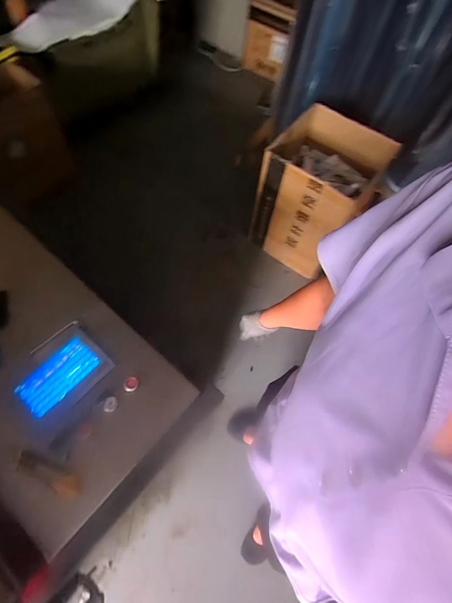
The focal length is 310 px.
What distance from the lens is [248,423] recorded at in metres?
1.283

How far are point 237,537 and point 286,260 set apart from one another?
126.9 cm

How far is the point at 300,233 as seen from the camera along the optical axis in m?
1.515

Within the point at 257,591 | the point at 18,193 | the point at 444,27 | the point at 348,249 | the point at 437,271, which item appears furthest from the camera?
the point at 18,193

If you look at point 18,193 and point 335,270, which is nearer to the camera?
point 335,270

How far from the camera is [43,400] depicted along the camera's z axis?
4.102 feet

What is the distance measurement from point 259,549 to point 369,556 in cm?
115.8

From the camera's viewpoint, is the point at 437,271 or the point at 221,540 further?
the point at 221,540

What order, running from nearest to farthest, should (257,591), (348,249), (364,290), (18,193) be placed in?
(364,290) → (348,249) → (257,591) → (18,193)

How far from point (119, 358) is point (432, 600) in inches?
57.89

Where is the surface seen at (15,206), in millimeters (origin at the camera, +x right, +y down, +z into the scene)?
(-1438, -649, 2082)

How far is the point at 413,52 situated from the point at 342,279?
5.948ft

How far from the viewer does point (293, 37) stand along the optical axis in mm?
1837

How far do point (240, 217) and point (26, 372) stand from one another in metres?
1.397

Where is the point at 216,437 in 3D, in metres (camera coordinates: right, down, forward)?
(-0.044, 0.610, 1.367)

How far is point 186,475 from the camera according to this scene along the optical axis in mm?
1280

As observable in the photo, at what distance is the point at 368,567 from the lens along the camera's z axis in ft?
0.684

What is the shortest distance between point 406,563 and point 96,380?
1.422m

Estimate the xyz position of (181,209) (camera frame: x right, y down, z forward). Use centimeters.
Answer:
(-29.1, -59.7, 198.6)

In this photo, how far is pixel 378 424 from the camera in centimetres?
21.4

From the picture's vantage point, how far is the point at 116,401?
1.403 meters

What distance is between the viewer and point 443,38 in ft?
4.713
